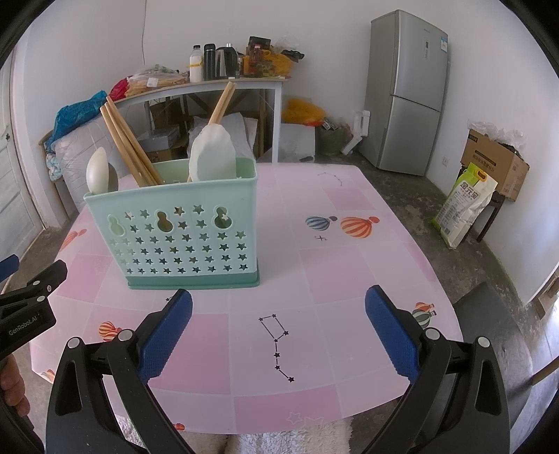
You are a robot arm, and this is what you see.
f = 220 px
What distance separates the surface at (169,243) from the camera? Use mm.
Its depth is about 204 mm.
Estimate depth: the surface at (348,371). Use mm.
Looks like 174 mm.
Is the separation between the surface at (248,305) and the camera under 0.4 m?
Yes
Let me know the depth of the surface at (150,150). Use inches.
About 46.5 in.
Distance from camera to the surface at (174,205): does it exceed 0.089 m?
Yes
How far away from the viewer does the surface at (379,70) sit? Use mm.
1434 mm from the camera.
